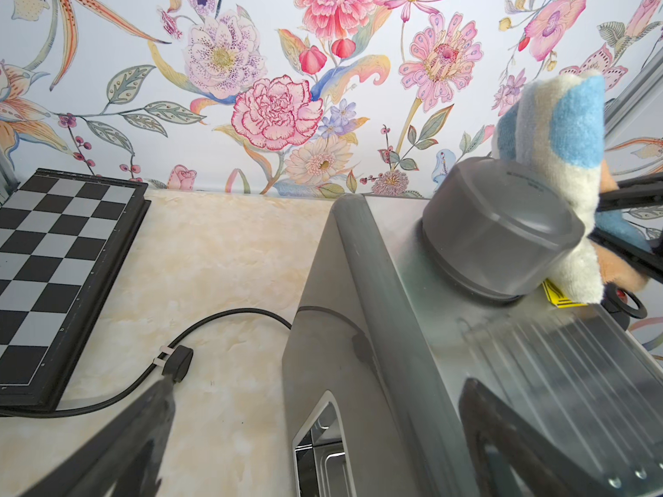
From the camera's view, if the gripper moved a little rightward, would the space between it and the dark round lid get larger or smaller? smaller
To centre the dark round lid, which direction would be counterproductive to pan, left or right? left
